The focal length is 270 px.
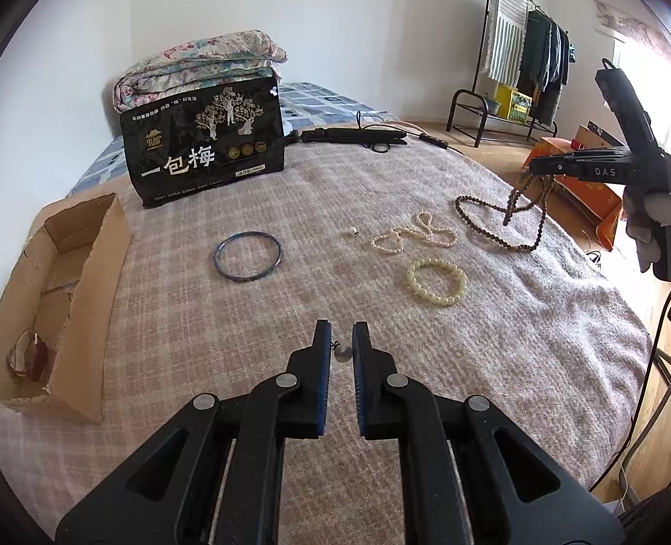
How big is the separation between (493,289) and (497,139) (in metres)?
2.235

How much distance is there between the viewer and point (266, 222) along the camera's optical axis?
0.295 metres

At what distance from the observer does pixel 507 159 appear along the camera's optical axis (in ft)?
4.776

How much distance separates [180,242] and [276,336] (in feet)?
0.555

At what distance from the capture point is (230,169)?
344mm

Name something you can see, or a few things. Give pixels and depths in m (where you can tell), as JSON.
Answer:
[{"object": "cardboard box", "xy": [92, 266]}, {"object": "small pearl", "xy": [343, 353]}, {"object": "bed", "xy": [295, 291], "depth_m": 0.229}]

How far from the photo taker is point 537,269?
263 mm

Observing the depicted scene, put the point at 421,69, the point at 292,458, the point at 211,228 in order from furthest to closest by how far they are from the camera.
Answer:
the point at 421,69, the point at 211,228, the point at 292,458

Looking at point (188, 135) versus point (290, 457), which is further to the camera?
point (188, 135)

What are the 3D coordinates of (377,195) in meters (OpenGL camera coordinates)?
(0.055, 0.102, -0.342)

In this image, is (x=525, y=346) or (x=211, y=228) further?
(x=211, y=228)

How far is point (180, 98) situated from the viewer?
253mm

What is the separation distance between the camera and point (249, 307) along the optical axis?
0.702 feet

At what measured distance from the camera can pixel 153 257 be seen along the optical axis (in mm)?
247

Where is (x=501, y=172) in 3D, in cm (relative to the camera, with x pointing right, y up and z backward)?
(98.2, 58.5, -126.8)

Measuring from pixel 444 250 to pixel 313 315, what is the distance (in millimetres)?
161

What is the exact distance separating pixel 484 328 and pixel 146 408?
289mm

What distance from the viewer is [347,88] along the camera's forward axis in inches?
57.14
